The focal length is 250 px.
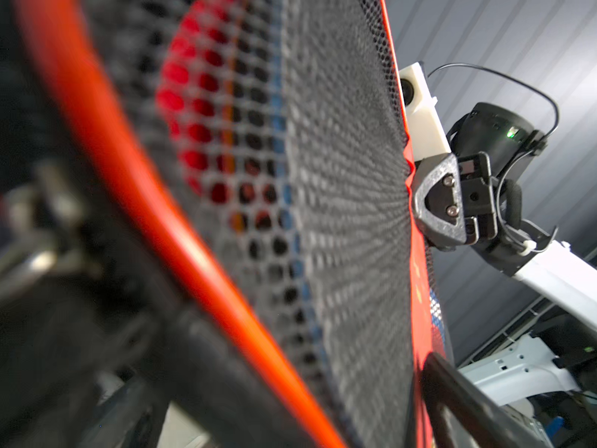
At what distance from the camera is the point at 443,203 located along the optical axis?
0.638 feet

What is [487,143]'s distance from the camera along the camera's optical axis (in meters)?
0.24

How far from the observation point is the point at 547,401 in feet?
1.17

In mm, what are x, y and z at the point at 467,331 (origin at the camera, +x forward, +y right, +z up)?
(748, 499, -298)

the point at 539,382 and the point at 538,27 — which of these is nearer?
the point at 539,382

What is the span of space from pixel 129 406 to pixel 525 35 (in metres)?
0.74

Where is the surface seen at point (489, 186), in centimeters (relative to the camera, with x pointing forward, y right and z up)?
(19.6, 14.8, 2.7)

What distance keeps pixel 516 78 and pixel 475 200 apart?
499 mm

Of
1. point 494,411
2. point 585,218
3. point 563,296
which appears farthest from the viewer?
point 585,218

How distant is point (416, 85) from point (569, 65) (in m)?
0.55

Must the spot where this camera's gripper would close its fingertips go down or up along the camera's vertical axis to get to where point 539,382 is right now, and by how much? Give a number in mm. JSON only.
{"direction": "down", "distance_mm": 165}

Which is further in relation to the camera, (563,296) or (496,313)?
(496,313)

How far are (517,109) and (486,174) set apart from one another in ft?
1.59

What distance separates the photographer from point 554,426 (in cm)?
35.5

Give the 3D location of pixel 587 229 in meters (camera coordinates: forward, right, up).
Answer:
(0.569, 0.647, -0.012)

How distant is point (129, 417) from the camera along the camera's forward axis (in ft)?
0.23

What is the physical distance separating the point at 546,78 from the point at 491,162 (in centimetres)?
45.5

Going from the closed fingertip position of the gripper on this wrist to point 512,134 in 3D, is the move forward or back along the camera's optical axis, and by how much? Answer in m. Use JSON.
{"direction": "forward", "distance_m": 0.138}

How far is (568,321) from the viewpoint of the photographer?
35.1cm

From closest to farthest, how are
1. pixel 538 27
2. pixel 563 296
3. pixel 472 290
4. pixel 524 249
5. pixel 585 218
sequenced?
pixel 524 249, pixel 563 296, pixel 538 27, pixel 585 218, pixel 472 290

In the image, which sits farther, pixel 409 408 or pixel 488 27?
pixel 488 27

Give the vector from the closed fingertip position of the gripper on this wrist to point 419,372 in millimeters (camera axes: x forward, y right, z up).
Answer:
(1, 47, -2)

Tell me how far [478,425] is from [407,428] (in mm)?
19

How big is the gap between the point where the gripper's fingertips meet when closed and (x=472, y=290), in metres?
0.78

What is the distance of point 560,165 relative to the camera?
0.54 metres

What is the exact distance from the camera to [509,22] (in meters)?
0.48

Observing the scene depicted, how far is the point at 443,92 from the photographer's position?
1.798ft
